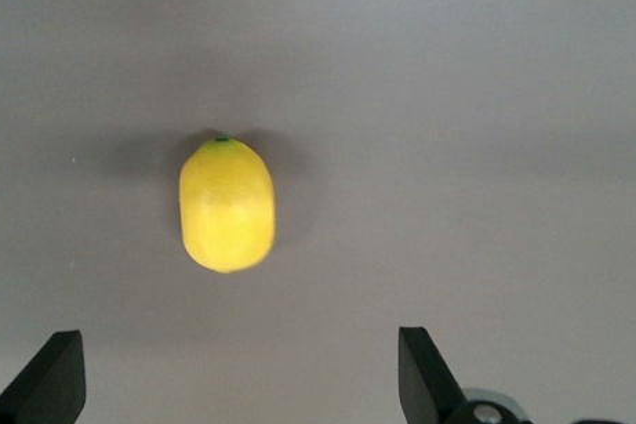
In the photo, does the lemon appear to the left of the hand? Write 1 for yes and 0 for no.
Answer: 1
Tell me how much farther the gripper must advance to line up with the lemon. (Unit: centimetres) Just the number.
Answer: 15.2
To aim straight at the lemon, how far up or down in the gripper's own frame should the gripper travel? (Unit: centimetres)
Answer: up 0.8
